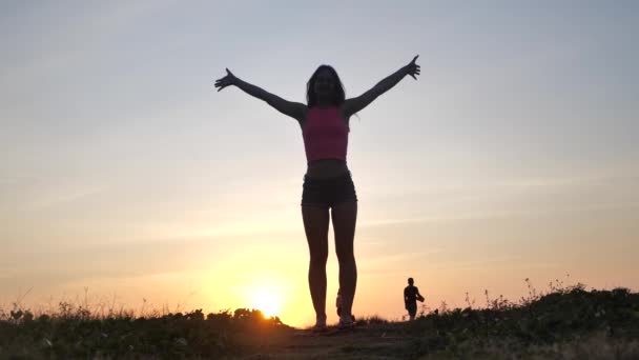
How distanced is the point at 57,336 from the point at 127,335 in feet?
2.11

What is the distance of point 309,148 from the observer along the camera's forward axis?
845 cm

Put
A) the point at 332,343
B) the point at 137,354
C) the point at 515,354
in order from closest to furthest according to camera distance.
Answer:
the point at 515,354 < the point at 137,354 < the point at 332,343

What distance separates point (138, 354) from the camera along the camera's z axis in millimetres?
6207

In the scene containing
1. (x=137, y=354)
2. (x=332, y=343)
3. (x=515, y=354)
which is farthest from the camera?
(x=332, y=343)

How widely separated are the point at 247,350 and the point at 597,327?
3461 mm

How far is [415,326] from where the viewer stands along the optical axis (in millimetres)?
8523

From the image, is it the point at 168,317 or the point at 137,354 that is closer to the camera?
the point at 137,354

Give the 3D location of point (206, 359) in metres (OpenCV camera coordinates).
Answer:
(-1.06, 1.69, 6.69)

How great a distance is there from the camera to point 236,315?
8.30m

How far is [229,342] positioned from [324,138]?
2581mm

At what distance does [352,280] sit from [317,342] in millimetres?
1056

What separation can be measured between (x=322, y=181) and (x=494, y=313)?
2468 millimetres

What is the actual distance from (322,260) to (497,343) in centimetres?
311

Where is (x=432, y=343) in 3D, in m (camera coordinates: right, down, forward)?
(1.06, 1.53, 6.67)

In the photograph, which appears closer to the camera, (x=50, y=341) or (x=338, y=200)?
(x=50, y=341)

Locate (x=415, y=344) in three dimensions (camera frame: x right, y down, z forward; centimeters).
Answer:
(92, 157, 676)

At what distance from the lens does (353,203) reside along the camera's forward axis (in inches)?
331

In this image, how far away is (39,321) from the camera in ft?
23.8

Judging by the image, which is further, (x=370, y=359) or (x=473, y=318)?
(x=473, y=318)

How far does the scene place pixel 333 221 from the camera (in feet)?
27.6

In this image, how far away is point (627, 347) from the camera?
185 inches

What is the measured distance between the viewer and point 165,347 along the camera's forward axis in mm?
6594
